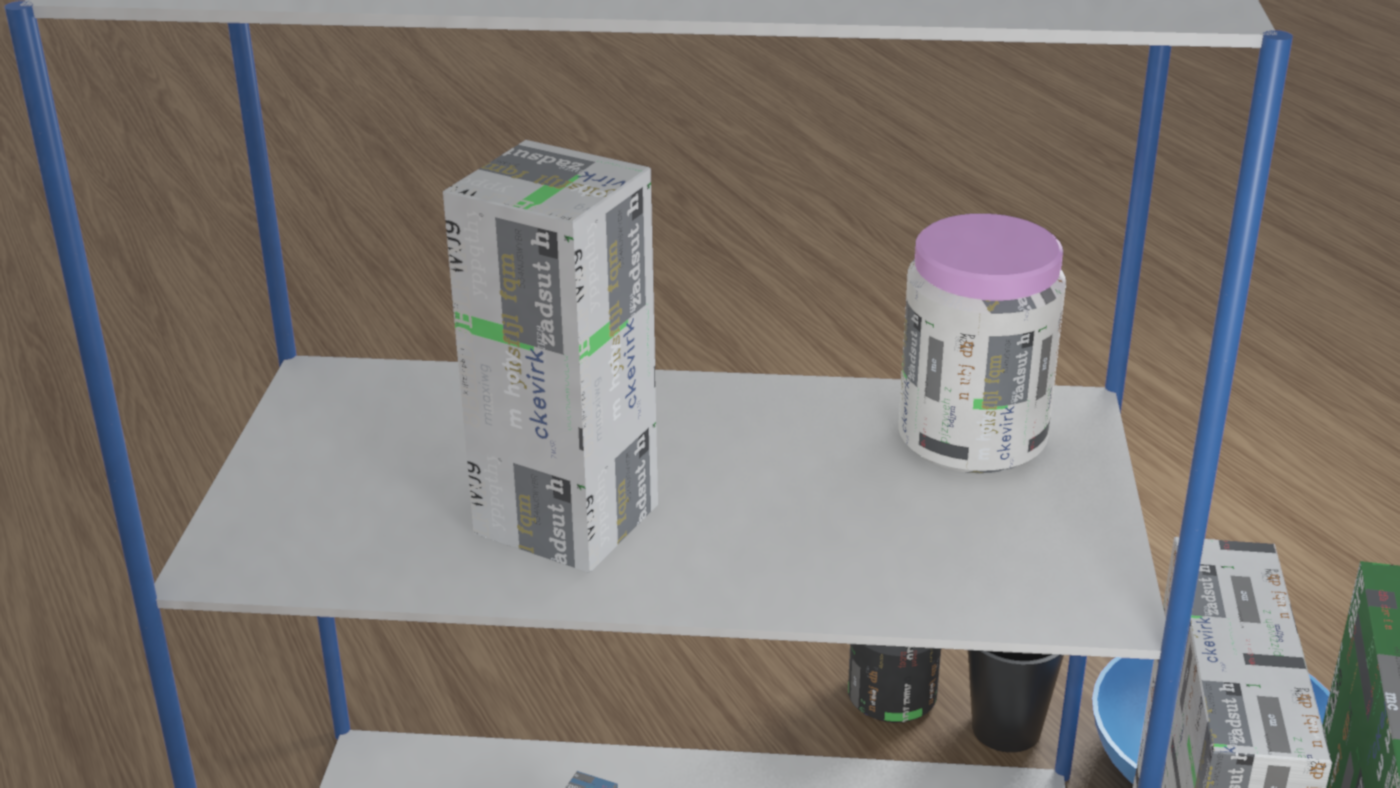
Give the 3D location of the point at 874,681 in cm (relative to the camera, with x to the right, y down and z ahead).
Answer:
(12.3, 20.3, 124.3)

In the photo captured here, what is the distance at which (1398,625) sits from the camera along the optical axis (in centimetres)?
92.8

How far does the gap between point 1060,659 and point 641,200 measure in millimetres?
522

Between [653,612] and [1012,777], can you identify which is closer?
[653,612]

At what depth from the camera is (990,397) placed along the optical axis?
37.18 inches

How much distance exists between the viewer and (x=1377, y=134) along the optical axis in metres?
2.18

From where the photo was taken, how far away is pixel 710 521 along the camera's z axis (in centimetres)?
93.9

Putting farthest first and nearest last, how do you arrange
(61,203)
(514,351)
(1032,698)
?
(1032,698) > (514,351) > (61,203)

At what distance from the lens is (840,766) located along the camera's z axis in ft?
4.00

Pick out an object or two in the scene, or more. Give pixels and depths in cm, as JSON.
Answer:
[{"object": "box", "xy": [556, 349], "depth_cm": 83.8}]

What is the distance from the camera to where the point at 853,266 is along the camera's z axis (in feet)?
6.17

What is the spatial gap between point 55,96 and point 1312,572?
5.598ft

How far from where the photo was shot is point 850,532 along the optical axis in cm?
93.0

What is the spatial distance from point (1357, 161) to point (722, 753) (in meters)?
1.29

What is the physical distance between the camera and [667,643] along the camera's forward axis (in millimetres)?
1342

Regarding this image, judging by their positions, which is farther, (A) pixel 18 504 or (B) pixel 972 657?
(A) pixel 18 504

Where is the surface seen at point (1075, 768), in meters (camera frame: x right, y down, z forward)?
(0.262, 0.261, 1.223)

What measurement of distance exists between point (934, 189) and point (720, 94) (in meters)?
0.39
